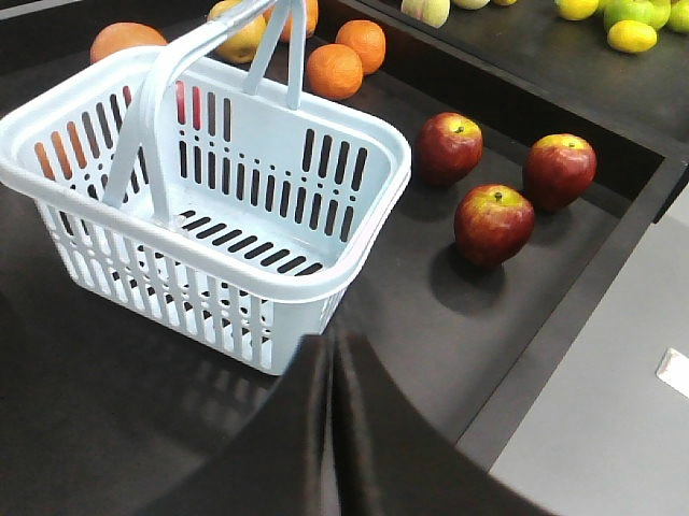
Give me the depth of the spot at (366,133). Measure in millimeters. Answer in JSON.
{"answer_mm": 427}

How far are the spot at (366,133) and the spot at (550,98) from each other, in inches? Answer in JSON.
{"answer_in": 14.1}

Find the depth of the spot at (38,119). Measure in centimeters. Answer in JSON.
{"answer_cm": 37.7}

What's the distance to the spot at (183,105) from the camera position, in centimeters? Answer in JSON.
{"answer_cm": 48.8}

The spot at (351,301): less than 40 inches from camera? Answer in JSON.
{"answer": true}

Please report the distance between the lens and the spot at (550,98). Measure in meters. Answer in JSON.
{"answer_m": 0.671}

